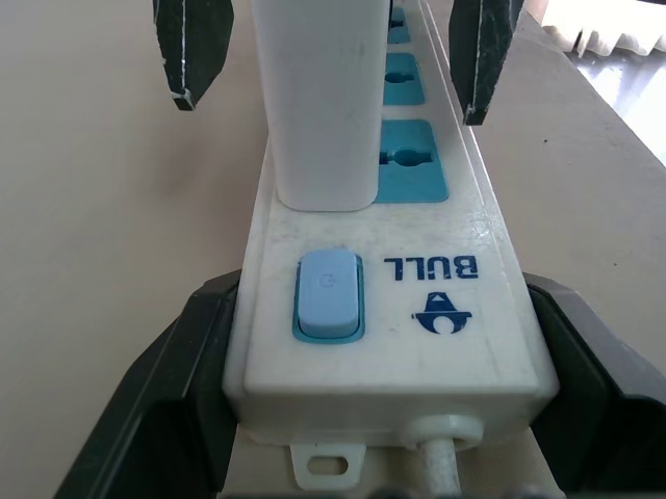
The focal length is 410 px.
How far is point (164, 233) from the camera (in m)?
0.131
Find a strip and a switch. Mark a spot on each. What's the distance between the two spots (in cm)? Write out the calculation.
Strip: pixel (447, 344), depth ≈ 7.1 cm
Switch: pixel (330, 296), depth ≈ 7.4 cm
Offset in the image plane ≈ 2.2 cm
Depth offset = 7.4 - 7.1 = 0.3 cm
Distance = √(offset in the image plane² + depth offset²) = √(2.2² + 0.3²) = 2.2 cm
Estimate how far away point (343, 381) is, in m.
0.067
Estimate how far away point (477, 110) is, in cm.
9.5
